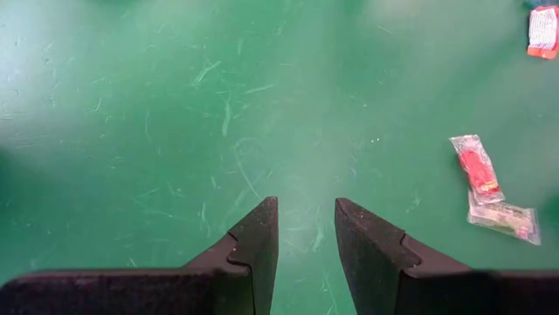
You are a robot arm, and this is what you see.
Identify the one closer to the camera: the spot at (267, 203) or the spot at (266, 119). spot at (267, 203)
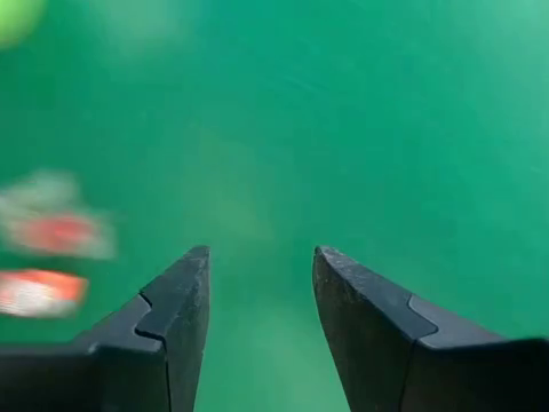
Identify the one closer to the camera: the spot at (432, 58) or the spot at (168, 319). spot at (168, 319)
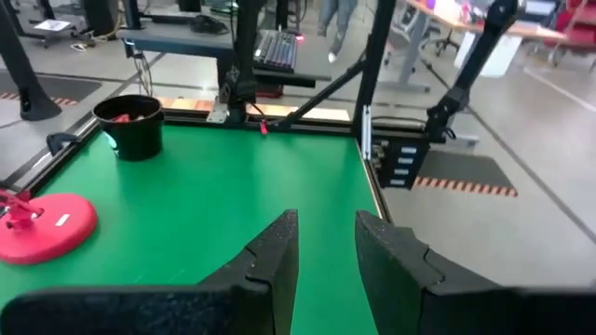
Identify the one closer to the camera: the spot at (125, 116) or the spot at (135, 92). spot at (125, 116)
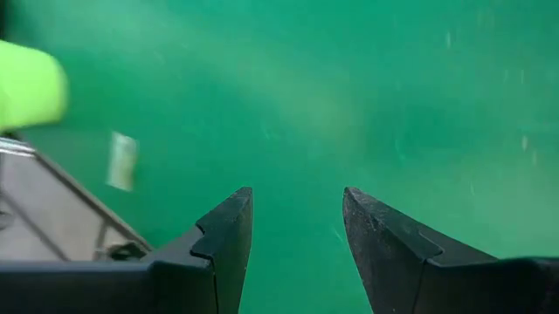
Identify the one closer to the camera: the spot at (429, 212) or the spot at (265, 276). spot at (429, 212)
